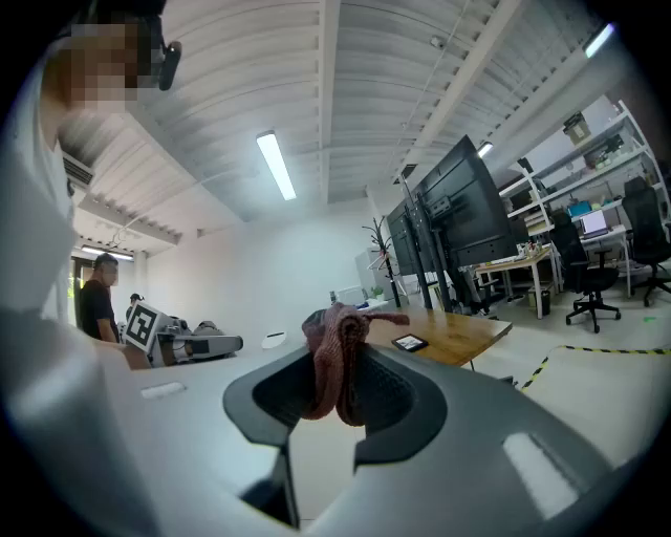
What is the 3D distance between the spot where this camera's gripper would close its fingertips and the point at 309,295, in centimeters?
271.4

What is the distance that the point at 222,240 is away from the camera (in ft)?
9.027

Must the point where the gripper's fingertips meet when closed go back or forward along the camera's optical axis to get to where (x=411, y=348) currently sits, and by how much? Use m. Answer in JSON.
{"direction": "forward", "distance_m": 0.488}

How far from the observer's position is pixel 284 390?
0.065 meters

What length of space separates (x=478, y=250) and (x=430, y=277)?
1883 mm

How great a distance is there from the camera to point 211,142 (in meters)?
1.233

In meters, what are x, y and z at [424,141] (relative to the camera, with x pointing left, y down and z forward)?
(-1.263, -1.857, 1.806)

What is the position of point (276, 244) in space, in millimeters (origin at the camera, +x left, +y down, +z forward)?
(1170, -404, 2832)

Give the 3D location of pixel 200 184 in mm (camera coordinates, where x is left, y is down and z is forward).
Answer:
(1942, -1161, 1655)

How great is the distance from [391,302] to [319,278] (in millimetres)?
1374

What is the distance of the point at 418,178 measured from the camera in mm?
2888

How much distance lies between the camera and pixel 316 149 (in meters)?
1.691

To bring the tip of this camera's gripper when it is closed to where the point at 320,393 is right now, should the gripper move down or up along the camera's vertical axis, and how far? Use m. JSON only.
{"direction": "down", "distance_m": 0.031}

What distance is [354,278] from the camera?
2847mm

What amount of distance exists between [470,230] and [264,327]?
3.050m

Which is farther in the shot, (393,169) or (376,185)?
(376,185)

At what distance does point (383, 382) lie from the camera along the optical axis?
0.072 metres

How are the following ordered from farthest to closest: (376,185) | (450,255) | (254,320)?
(376,185), (254,320), (450,255)

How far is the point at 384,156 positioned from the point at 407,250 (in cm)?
189.0

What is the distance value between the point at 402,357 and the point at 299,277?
2.798 metres

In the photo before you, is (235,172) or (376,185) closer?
(235,172)

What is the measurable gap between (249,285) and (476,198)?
320.3 cm

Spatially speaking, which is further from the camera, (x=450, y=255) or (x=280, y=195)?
(x=280, y=195)

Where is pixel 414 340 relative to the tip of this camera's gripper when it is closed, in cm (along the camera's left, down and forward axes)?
(-36.5, 29.5, 55.7)

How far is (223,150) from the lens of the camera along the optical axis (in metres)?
1.412

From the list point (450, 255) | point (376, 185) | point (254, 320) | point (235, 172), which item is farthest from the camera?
point (376, 185)

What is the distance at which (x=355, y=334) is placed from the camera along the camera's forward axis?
9.8cm
